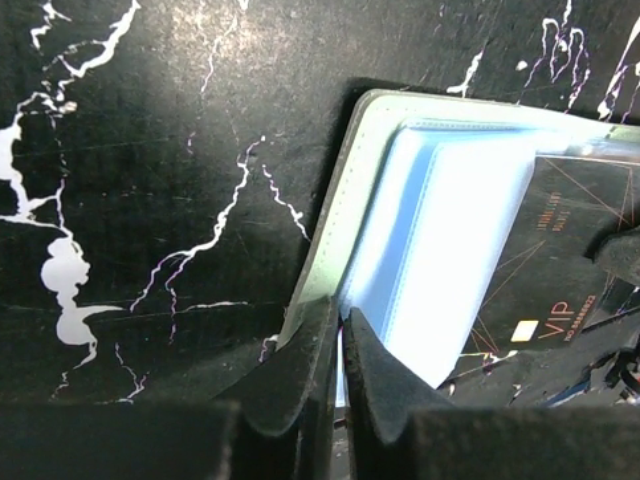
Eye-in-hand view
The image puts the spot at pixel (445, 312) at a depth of 16.5 cm.
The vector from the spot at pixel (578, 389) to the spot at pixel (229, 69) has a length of 34.4 cm.
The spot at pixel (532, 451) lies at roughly 3.1 cm from the camera.
